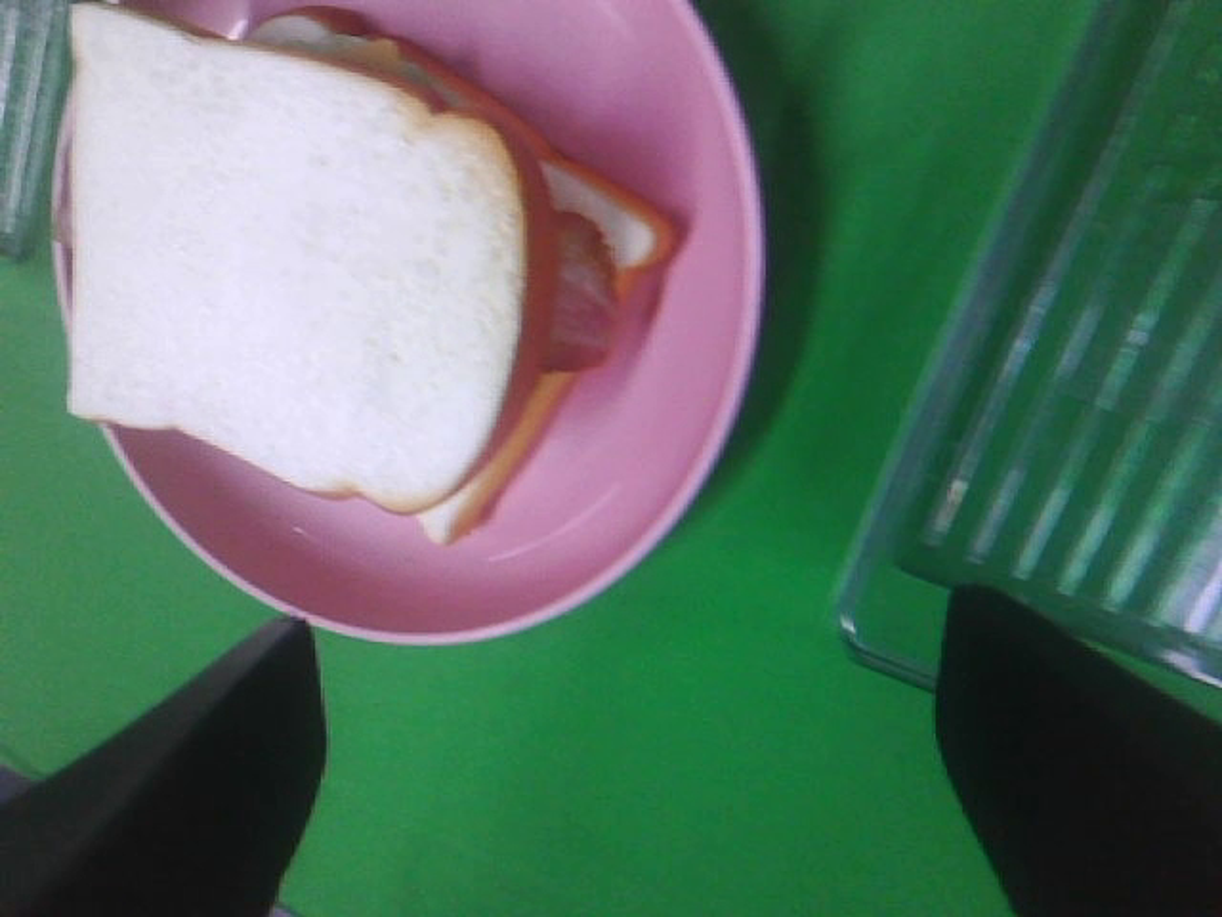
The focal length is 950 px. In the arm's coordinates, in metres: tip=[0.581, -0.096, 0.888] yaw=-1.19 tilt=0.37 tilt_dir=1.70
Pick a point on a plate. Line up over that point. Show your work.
Plate: pixel (621, 81)
Where the gripper would land: (789, 406)
Offset right in the picture ≈ -0.047 m
Offset up in the picture ≈ 0.080 m
Picture right, in the arm's axes = (cos(yaw), sin(yaw)) = (cos(-1.19), sin(-1.19)) = (0.372, -0.928)
Picture up, in the arm's axes = (-sin(yaw), cos(yaw)) = (0.928, 0.372)
Move = offset right × picture right + offset up × picture up = -0.047 × (0.372, -0.928) + 0.080 × (0.928, 0.372) = (0.057, 0.073) m
Goal = tip + move = (0.581, -0.096) + (0.057, 0.073) = (0.638, -0.023) m
Distance to move = √(0.057² + 0.073²) = 0.093 m
Lined up before the move (within 0.02 m)? 0.093 ≥ 0.02, so no
